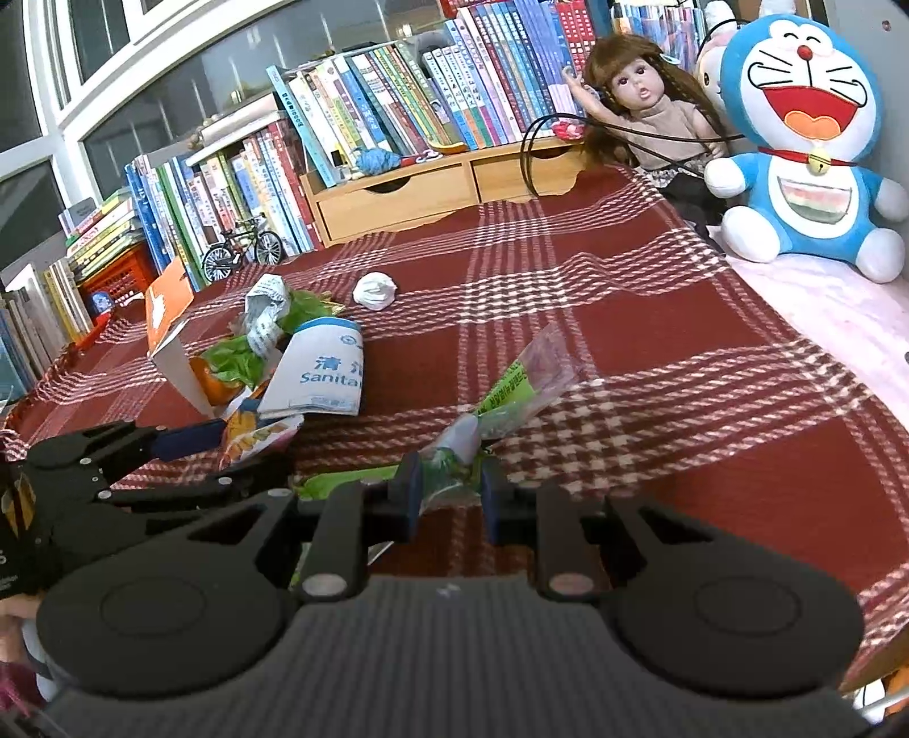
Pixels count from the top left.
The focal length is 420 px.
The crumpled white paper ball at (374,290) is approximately 3.7 centimeters in width.
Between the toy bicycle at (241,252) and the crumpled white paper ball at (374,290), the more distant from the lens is the toy bicycle.
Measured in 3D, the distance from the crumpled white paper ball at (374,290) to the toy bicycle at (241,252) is 44.9 centimeters.
